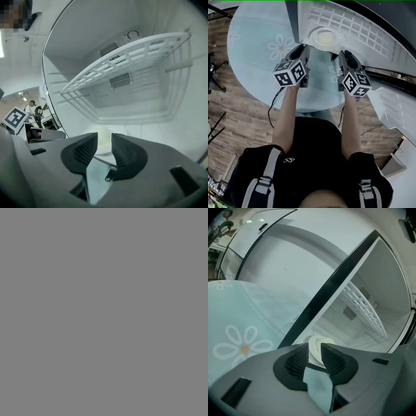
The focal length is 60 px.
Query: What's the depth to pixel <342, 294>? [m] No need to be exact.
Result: 0.21 m
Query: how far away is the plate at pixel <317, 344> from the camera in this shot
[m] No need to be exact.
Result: 0.18 m
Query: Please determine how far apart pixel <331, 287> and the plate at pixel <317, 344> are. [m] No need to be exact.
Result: 0.17 m
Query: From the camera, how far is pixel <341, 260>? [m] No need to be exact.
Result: 0.53 m
